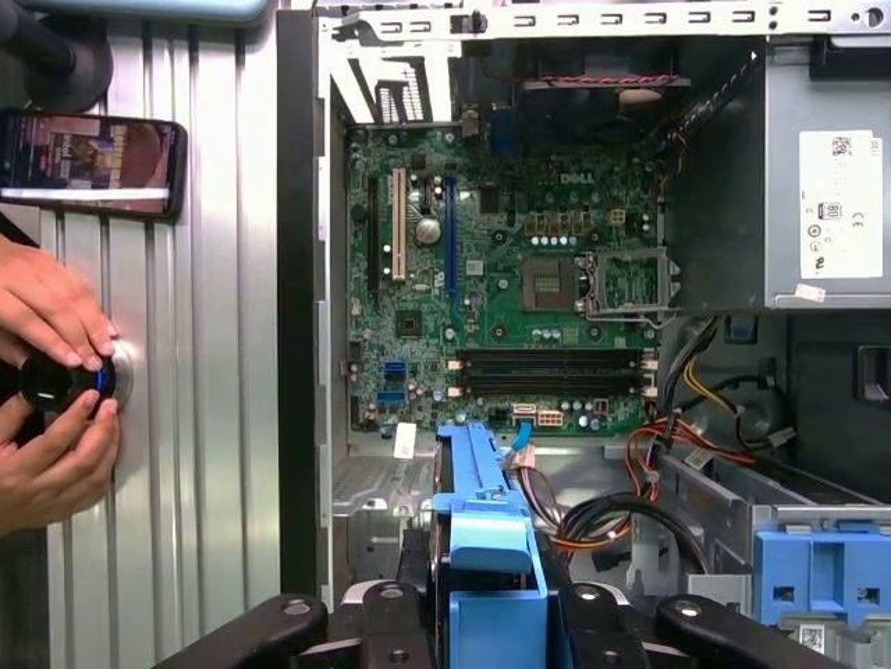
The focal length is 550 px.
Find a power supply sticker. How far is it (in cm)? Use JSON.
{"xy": [838, 202], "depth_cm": 29.0}
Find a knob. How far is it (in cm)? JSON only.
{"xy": [60, 383], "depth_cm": 42.3}
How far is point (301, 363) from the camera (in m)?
0.29
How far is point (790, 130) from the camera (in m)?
0.29
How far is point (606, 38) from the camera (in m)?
0.28
